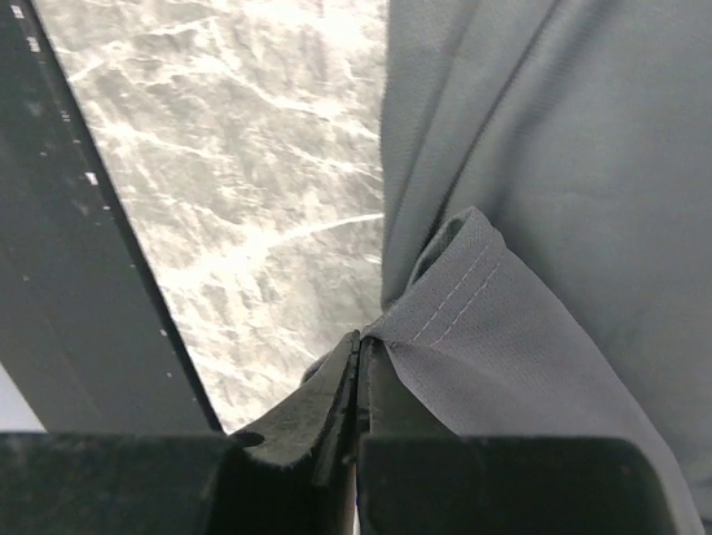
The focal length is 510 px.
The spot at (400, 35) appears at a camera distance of 16.2 cm.
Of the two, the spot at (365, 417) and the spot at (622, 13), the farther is the spot at (622, 13).
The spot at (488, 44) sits 15.7 cm from the camera.
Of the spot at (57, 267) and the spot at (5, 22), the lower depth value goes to the spot at (5, 22).
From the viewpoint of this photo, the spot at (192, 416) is 27.8 cm away.
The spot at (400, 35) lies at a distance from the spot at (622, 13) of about 6.5 cm.
